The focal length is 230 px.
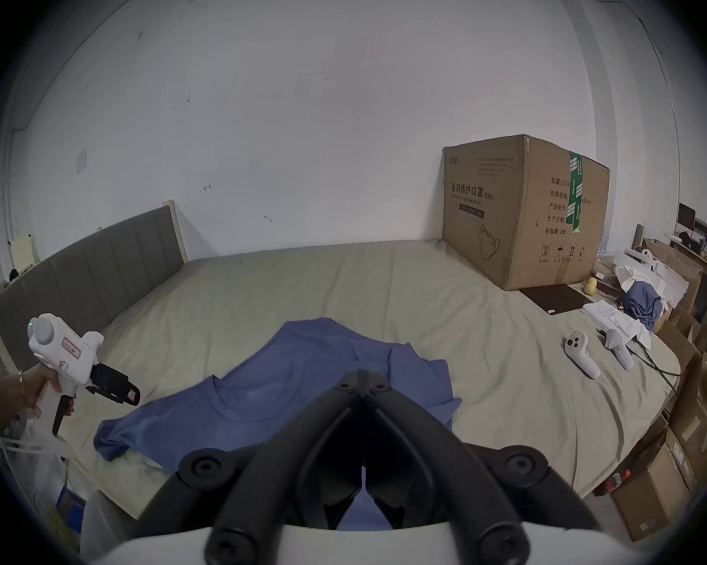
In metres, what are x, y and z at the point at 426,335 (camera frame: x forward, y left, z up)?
(0.484, -0.162, -0.119)

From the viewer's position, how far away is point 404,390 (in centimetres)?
35.7

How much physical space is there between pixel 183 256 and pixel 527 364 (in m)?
1.60

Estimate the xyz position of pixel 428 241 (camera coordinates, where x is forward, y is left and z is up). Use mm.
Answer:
(1131, -390, 214)

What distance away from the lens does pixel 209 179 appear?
3.232ft

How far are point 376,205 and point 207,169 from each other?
0.93 meters

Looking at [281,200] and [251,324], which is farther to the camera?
[281,200]

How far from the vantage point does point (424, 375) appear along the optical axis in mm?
382

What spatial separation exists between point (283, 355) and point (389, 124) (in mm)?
1069

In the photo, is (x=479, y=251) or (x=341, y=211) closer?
(x=479, y=251)

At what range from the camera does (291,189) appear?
1046 mm

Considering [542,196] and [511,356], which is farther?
[542,196]

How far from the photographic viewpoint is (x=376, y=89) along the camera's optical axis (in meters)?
0.83

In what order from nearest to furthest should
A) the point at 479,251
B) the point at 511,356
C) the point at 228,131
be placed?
the point at 511,356 → the point at 479,251 → the point at 228,131

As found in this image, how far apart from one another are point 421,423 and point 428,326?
18.62 inches

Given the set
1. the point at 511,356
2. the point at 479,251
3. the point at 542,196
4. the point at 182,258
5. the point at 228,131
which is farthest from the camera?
the point at 182,258

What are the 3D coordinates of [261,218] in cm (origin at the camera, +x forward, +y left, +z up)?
(110.1, 47.9, 32.9)

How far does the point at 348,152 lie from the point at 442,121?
50.6 cm

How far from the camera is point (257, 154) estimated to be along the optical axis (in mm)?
955

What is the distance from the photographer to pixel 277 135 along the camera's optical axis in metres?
0.92

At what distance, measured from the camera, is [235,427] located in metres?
0.29

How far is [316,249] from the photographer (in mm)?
1095

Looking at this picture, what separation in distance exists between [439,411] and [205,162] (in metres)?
1.40
